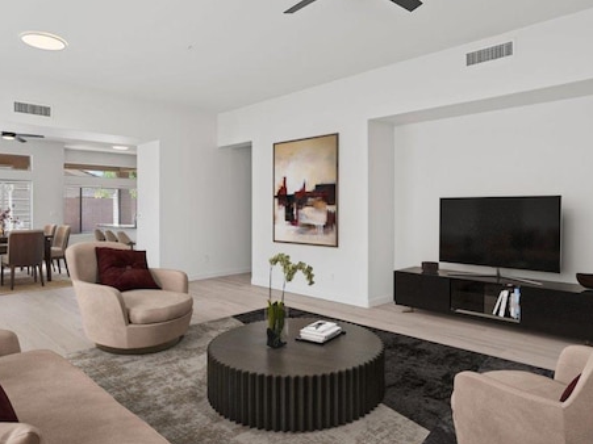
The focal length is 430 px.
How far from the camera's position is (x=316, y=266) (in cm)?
613

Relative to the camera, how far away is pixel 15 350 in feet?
8.04

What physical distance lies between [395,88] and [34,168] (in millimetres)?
8602

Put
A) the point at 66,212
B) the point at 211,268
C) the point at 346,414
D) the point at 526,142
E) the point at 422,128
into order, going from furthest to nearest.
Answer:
1. the point at 66,212
2. the point at 211,268
3. the point at 422,128
4. the point at 526,142
5. the point at 346,414

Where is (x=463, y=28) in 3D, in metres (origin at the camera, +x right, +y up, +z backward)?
(1.59, 1.86, -4.15)

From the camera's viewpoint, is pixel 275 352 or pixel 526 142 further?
pixel 526 142

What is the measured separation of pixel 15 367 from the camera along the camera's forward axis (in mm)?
2142

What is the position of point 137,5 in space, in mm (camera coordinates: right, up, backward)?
(-1359, 1847, -3532)

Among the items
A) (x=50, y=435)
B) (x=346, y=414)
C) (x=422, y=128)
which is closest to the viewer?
(x=50, y=435)

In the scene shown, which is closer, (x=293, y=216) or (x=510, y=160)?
(x=510, y=160)

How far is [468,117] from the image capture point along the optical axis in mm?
5194

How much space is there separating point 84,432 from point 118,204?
11281 millimetres

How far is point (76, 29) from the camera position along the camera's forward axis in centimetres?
396

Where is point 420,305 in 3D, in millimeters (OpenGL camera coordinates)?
(1406, -950, -5078)

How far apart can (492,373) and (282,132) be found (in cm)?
488

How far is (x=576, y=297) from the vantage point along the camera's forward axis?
404cm

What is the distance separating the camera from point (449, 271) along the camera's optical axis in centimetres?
526

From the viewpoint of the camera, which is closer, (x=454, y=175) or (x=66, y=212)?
(x=454, y=175)

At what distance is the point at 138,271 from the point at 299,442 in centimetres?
248

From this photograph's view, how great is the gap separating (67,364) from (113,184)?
1023cm

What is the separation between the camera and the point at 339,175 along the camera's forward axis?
5.78 metres

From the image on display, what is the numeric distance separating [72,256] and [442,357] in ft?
11.0

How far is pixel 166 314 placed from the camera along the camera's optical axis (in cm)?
364
